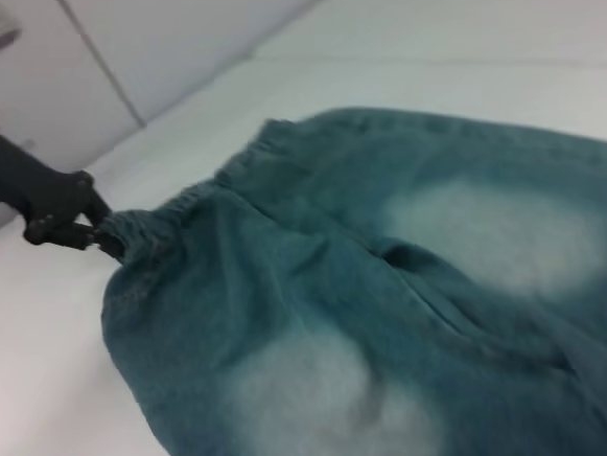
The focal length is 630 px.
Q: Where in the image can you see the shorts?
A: (398, 314)
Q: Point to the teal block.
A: Can't see any teal block.
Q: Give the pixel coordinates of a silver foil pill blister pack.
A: Not in frame.
